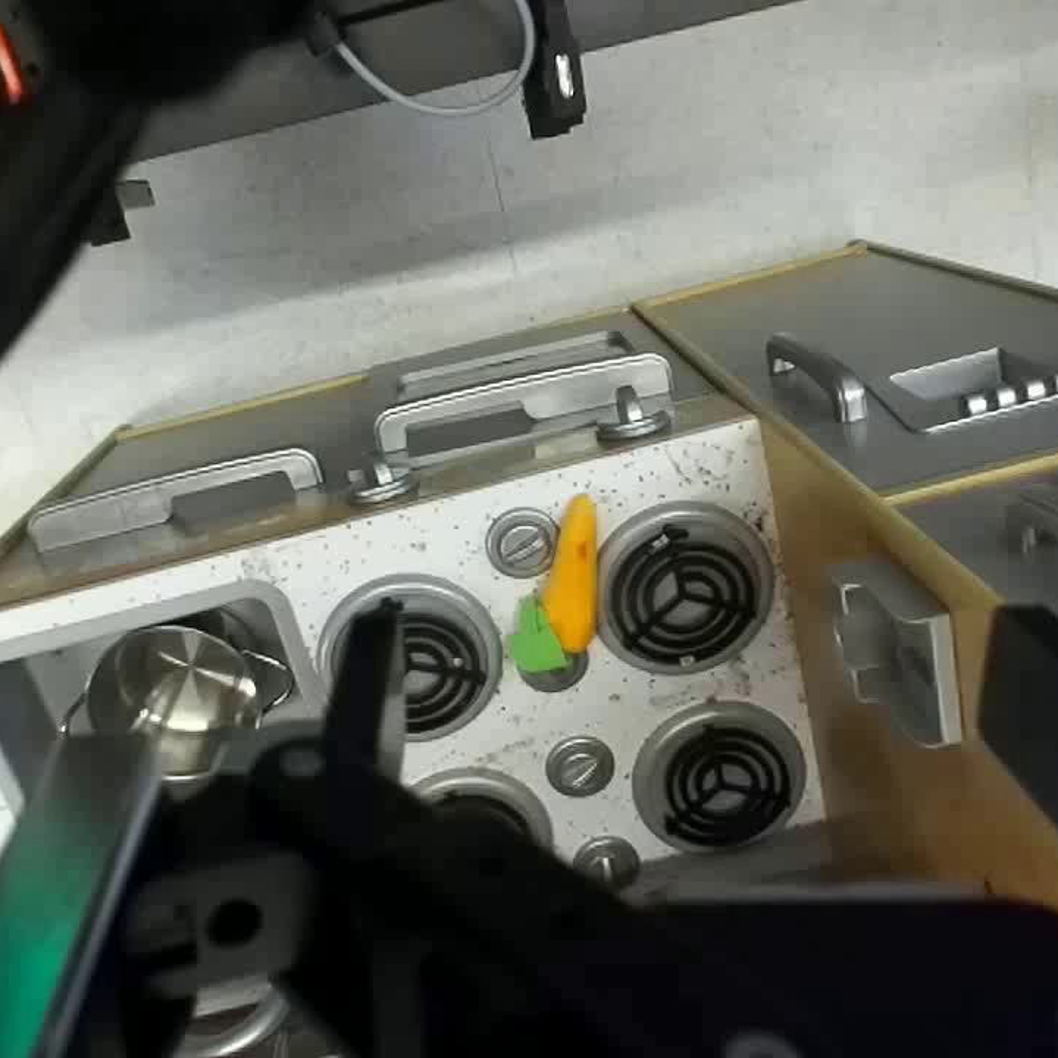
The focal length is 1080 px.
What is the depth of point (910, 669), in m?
0.507
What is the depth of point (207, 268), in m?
1.241
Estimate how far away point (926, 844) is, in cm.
60.0
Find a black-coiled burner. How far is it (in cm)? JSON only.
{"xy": [726, 773], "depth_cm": 81.1}
